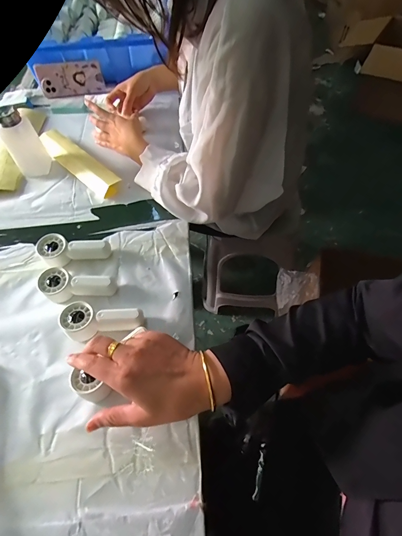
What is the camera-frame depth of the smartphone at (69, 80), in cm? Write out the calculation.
Edge pixels: (38, 82), (102, 76)
Actual size across the line of sight: about 16.5 cm
Size in pixels = sqrt((102 - 38)^2 + (82 - 76)^2) = 64 px
Focal length: about 300 px
Depth = focal length * actual size / size in pixels = 300 * 16.5 / 64 = 77.3 cm
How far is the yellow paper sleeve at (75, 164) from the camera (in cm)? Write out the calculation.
Edge pixels: (43, 132), (115, 193)
Actual size across the line of sight: about 19.6 cm
Size in pixels = sqrt((115 - 43)^2 + (193 - 132)^2) = 94 px
Depth = focal length * actual size / size in pixels = 300 * 19.6 / 94 = 62.6 cm
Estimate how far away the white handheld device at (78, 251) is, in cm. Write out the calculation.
Edge pixels: (35, 250), (111, 250)
Actual size across the line of sight: about 12.3 cm
Size in pixels = 111 - 35 = 76 px
Depth = focal length * actual size / size in pixels = 300 * 12.3 / 76 = 48.6 cm
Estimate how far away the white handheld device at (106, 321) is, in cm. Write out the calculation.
Edge pixels: (61, 329), (140, 309)
Actual size across the line of sight: about 11.4 cm
Size in pixels = sqrt((140 - 61)^2 + (329 - 309)^2) = 81 px
Depth = focal length * actual size / size in pixels = 300 * 11.4 / 81 = 42.2 cm
